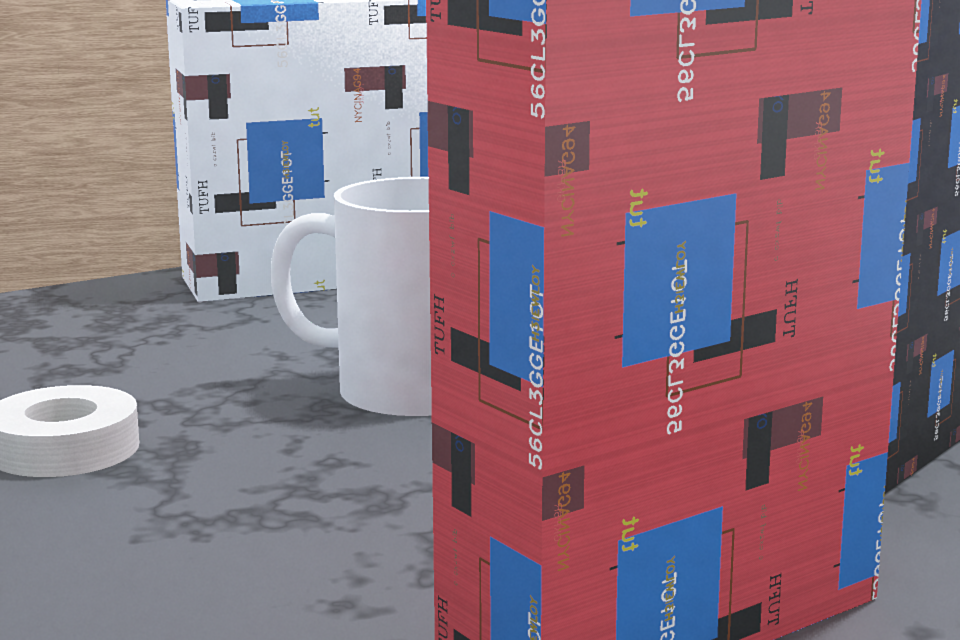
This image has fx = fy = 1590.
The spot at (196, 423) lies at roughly 75.4 cm from the camera.
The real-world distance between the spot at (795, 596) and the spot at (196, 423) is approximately 32.2 cm.
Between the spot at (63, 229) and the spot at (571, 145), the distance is 331.2 cm.
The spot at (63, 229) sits 360.6 cm from the camera.
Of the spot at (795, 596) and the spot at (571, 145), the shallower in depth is the spot at (571, 145).
